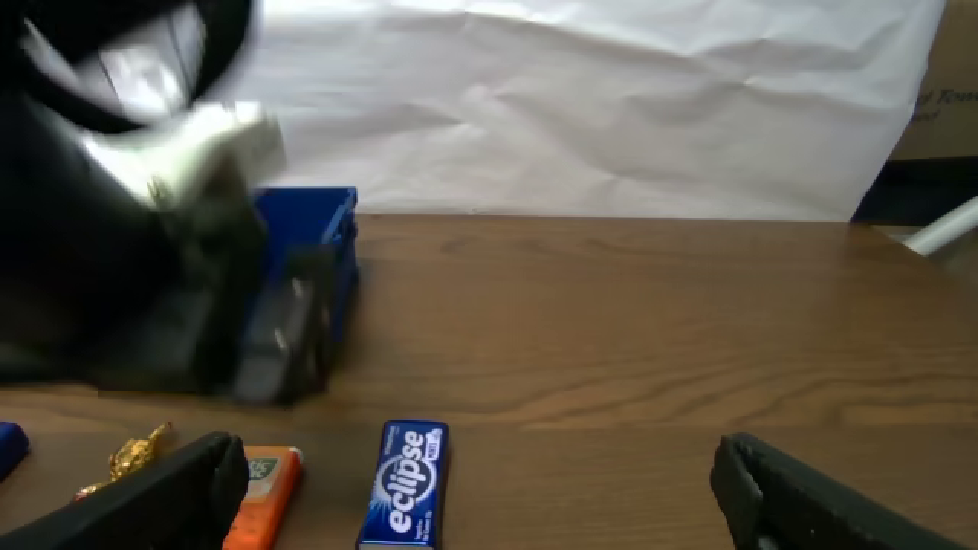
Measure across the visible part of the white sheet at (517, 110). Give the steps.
Real span ≈ 73.2 cm
Edges: (275, 110), (913, 110)
Span in the image = 913 - 275 = 638 px
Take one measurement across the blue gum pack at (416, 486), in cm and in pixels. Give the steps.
Real span ≈ 3.7 cm
Edges: (374, 482), (444, 490)
Span in the image = √((444 - 374)² + (490 - 482)²) = 70 px
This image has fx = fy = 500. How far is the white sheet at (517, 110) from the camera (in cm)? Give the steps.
Depth = focal length · real span / span in the image = 500 · 73.2 / 638 = 57.4 cm
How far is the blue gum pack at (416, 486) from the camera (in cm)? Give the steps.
Depth = focal length · real span / span in the image = 500 · 3.7 / 70 = 26.4 cm
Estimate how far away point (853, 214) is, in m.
0.659
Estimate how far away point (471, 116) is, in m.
0.560
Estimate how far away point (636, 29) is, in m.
0.523
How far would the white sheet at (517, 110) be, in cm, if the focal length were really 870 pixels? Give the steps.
Depth = focal length · real span / span in the image = 870 · 73.2 / 638 = 99.8 cm
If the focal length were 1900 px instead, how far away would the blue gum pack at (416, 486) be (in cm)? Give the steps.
Depth = focal length · real span / span in the image = 1900 · 3.7 / 70 = 100.4 cm
